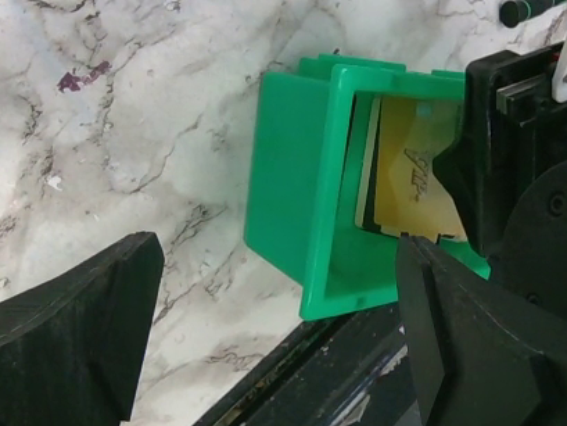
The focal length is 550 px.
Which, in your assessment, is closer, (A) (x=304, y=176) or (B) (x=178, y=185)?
(A) (x=304, y=176)

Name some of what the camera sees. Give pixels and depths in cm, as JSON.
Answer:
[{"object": "bin", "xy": [297, 186], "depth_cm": 27.1}]

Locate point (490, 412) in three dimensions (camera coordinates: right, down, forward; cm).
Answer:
(3.1, 3.0, 8.1)

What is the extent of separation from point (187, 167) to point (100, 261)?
175 millimetres

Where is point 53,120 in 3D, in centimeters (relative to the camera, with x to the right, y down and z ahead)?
(-10.4, -4.2, 24.7)

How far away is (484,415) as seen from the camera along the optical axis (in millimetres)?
84

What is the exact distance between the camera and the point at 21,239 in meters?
0.255

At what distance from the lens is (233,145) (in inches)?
11.86

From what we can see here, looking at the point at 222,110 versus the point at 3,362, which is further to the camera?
the point at 222,110

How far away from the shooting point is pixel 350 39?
32.2cm

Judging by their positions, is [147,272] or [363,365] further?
[363,365]

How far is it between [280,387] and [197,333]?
85 mm

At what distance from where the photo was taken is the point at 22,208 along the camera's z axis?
25.1 cm

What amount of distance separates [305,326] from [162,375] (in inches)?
3.98

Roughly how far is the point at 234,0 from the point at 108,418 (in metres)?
0.221

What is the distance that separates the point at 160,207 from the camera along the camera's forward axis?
0.288 meters

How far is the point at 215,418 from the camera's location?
35.4cm

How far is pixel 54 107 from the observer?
24.5cm
